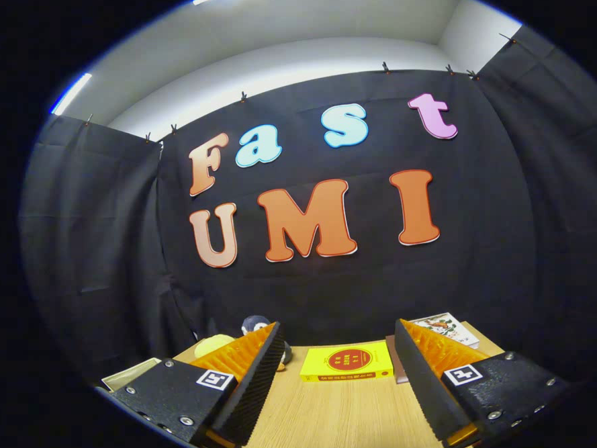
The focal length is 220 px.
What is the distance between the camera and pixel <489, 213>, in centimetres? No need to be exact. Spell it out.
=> Sixty-two centimetres
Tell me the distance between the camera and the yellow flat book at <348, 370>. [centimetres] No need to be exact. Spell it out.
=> Forty-four centimetres
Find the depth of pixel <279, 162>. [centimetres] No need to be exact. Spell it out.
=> Ninety-one centimetres
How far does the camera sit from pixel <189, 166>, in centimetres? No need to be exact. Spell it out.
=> One hundred twelve centimetres
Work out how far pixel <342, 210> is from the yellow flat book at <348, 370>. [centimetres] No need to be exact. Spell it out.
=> Sixty-one centimetres
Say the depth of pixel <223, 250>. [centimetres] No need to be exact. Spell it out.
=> Ninety-seven centimetres
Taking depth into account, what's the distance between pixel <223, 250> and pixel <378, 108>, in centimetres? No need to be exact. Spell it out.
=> One hundred centimetres
